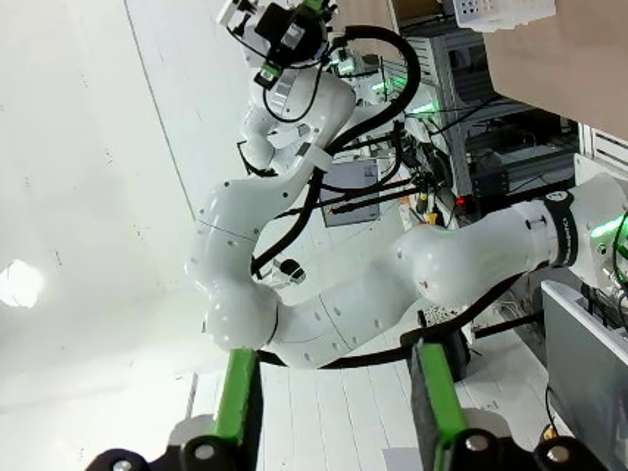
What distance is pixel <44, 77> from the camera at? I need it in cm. About 453.4 centimeters
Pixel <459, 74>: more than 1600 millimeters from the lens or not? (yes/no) Yes
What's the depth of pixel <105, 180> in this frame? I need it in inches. About 192.6 inches
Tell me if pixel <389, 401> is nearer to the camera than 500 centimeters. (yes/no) Yes
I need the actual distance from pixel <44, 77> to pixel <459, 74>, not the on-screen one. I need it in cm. About 408.1 centimeters
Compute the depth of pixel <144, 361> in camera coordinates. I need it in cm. About 396.5 centimeters
